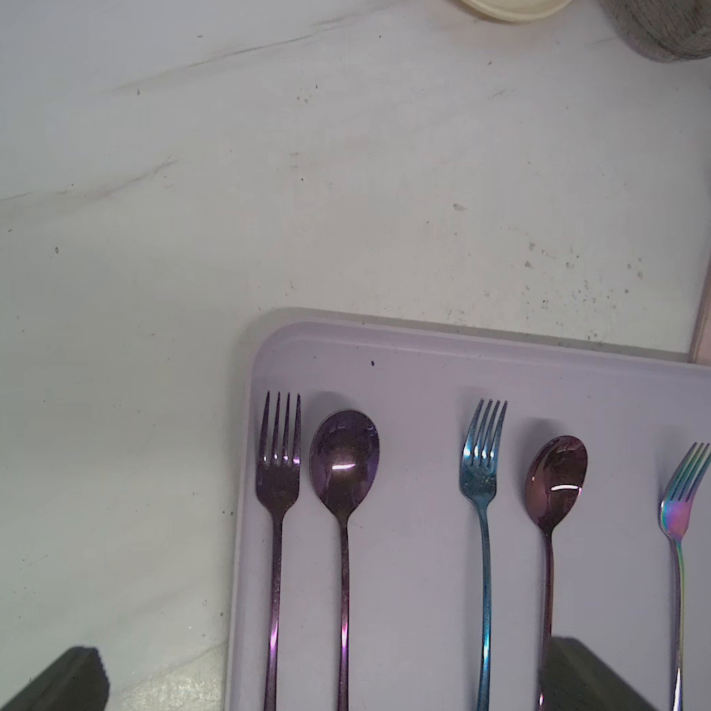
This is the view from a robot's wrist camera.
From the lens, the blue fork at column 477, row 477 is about 27 centimetres away.
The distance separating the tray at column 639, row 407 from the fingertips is 32 centimetres.
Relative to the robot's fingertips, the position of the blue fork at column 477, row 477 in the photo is higher.
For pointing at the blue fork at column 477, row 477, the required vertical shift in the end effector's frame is down.
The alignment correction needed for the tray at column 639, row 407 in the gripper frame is 24 centimetres to the right and 5 centimetres down.
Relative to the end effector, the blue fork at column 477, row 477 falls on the right.
